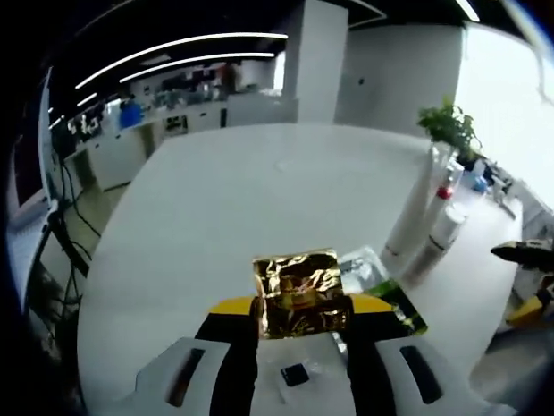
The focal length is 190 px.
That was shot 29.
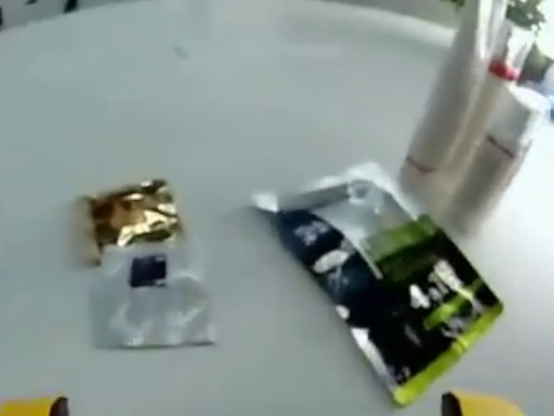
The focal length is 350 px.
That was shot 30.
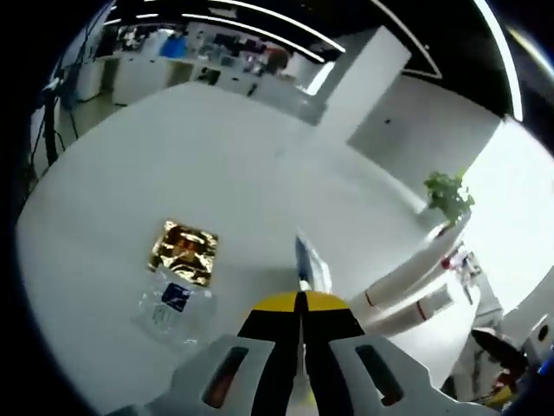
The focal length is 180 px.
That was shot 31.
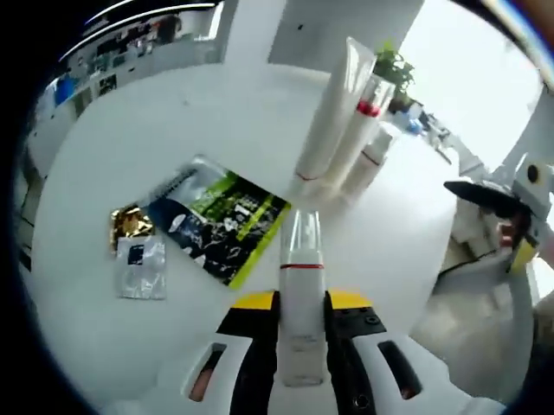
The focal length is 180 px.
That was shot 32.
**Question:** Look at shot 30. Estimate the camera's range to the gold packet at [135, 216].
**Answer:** That's 211 mm.

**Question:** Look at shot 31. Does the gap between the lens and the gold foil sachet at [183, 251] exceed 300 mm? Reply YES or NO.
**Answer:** NO.

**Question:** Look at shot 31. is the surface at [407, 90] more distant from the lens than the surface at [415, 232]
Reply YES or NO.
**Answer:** YES.

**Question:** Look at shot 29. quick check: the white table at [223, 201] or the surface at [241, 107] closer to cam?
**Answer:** That would be the white table at [223, 201].

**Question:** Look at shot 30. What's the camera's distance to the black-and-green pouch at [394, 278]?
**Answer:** Its depth is about 203 mm.

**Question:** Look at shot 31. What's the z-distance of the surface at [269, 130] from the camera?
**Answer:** The surface at [269, 130] sits about 521 mm away.

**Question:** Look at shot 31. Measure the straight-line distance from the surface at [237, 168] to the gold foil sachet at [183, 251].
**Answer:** About 186 mm.

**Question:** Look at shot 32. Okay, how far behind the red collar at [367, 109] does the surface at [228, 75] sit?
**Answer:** About 338 mm.

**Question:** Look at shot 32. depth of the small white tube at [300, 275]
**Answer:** It's roughly 105 mm from the lens.

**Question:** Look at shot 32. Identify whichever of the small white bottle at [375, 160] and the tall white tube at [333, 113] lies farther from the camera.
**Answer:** The small white bottle, by depth.

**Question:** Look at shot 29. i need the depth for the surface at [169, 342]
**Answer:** Roughly 150 mm.

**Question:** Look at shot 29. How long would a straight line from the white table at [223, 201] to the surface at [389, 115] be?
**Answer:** approx 2867 mm

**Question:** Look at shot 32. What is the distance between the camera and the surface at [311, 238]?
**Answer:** 118 mm.

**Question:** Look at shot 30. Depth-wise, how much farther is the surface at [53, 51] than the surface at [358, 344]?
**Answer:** 284 mm.

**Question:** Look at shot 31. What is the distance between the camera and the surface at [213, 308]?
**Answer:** 135 mm.

